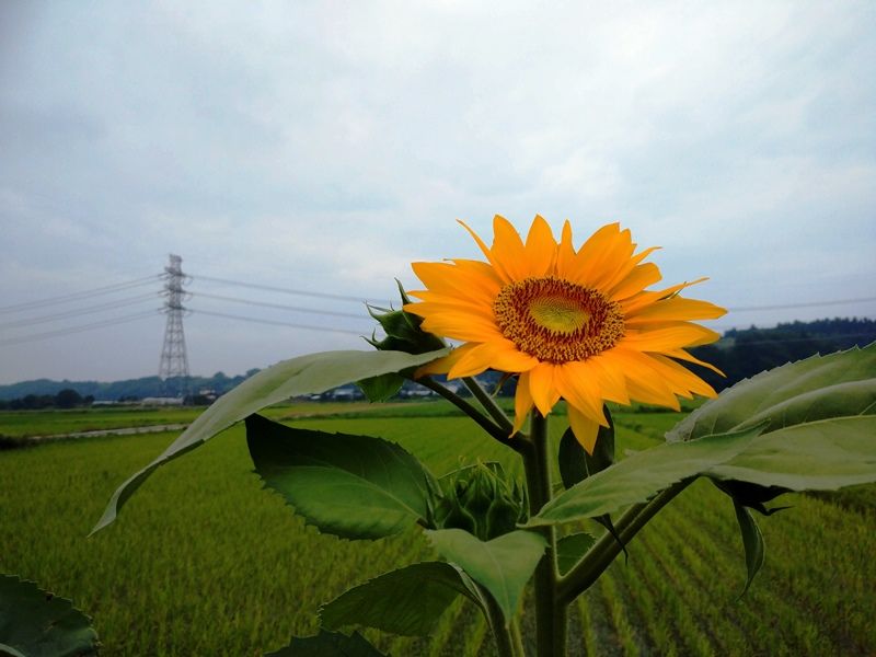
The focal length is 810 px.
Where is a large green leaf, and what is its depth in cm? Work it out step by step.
Location: (266, 395)
Edges: (92, 530), (447, 349)
Apparent size = sqrt((447 - 92)^2 + (530 - 349)^2) = 398 px
Actual size ≈ 16.0 cm
Distance = focal length * actual size / apparent size = 810 * 16.0 / 398 = 32.6 cm
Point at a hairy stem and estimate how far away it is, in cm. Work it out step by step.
Location: (612, 544)
Edges: (560, 597), (692, 479)
Apparent size = sqrt((692 - 560)^2 + (597 - 479)^2) = 177 px
Actual size ≈ 8.4 cm
Distance = focal length * actual size / apparent size = 810 * 8.4 / 177 = 38.4 cm
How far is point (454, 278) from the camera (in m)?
0.39
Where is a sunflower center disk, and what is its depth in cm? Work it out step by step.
Location: (557, 319)
Edges: (493, 307), (622, 331)
Apparent size = sqrt((622 - 493)^2 + (331 - 307)^2) = 131 px
Actual size ≈ 6.6 cm
Distance = focal length * actual size / apparent size = 810 * 6.6 / 131 = 40.8 cm
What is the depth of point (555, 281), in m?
0.43
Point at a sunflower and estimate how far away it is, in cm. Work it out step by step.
Location: (566, 323)
Edges: (411, 292), (719, 371)
Apparent size = sqrt((719 - 411)^2 + (371 - 292)^2) = 318 px
Actual size ≈ 15.4 cm
Distance = focal length * actual size / apparent size = 810 * 15.4 / 318 = 39.2 cm
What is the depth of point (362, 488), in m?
0.36
